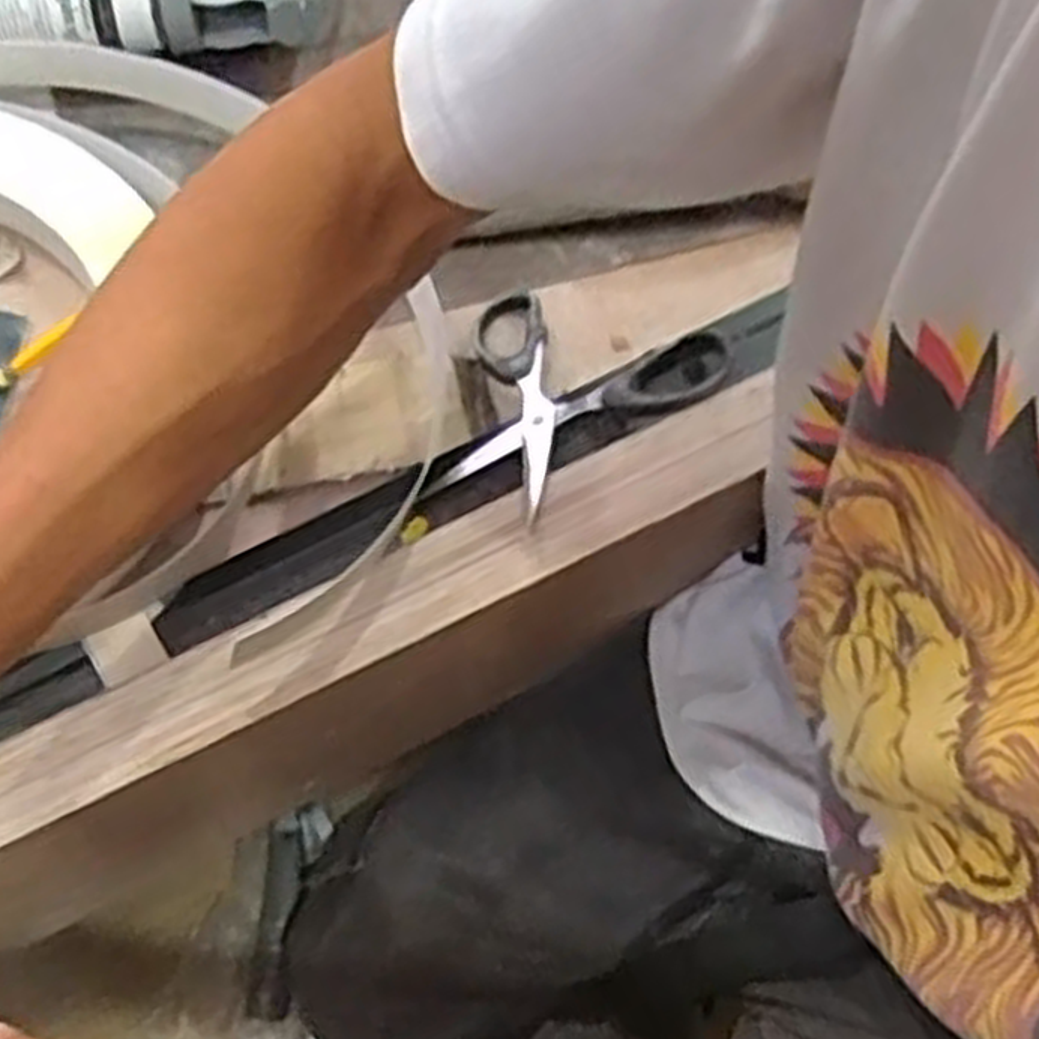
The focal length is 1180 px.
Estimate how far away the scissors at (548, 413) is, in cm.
46.5
